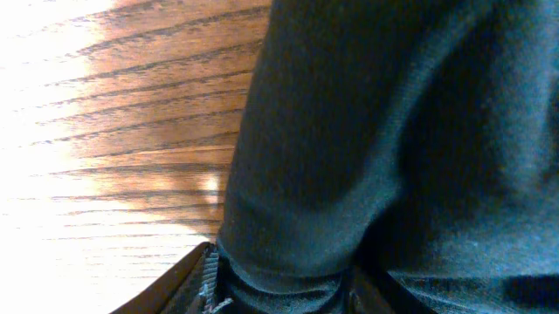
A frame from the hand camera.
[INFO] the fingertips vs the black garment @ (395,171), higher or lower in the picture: lower
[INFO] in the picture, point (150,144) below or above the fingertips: above
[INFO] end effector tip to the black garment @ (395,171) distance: 4.7cm
